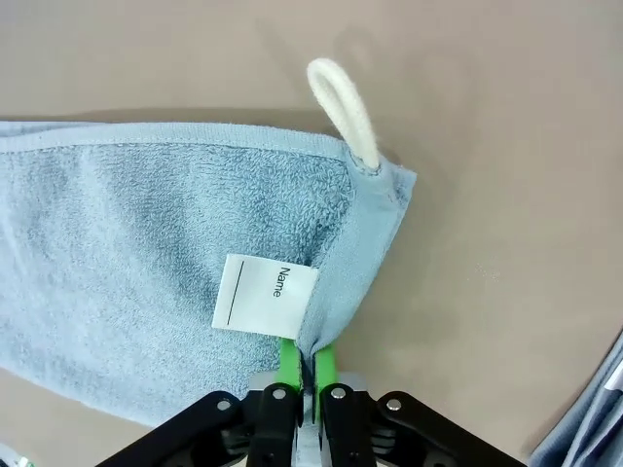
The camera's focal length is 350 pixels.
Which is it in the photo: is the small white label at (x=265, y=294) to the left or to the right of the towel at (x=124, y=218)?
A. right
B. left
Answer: A
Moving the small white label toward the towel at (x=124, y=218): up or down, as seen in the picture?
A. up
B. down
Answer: A
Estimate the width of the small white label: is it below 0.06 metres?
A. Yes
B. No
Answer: A
